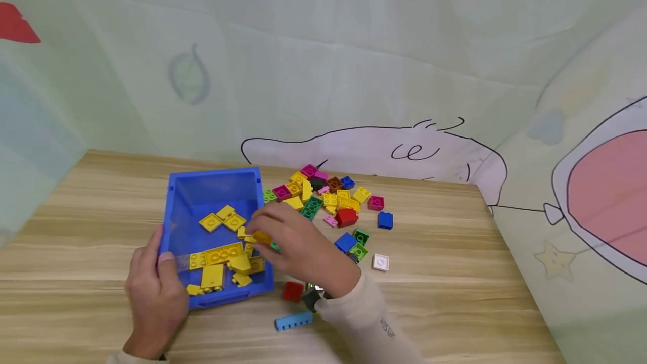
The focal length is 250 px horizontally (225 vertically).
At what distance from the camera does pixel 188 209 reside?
47.9cm

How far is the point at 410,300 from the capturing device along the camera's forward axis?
1.563 ft

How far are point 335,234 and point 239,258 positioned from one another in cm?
20.3

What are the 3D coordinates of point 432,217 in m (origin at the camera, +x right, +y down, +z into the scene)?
(0.248, 0.097, 0.619)

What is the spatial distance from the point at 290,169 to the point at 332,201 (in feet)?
0.490

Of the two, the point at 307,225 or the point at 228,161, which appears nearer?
the point at 307,225

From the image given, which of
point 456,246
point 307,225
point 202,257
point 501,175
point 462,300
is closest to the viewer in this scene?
point 307,225

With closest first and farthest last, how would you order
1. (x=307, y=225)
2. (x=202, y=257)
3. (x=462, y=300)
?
(x=307, y=225) < (x=202, y=257) < (x=462, y=300)

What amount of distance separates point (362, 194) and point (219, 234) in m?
0.325

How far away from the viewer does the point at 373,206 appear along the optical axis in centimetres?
59.9

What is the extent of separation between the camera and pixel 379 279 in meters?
0.493

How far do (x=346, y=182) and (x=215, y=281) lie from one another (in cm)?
35.9

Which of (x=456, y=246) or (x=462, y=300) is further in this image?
(x=456, y=246)

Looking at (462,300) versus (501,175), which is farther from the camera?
(501,175)

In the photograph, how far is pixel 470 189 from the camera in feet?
2.353

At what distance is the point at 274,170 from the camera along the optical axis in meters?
0.614

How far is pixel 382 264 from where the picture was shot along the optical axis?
0.509m

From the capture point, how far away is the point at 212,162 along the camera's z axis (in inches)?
22.41

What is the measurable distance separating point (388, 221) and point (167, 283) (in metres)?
0.430

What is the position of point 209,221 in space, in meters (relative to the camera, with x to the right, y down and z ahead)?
(-0.242, 0.085, 0.482)

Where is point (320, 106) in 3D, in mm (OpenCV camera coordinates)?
(-26, -164, 483)

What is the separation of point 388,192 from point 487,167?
0.287m

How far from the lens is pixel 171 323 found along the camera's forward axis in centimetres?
31.3
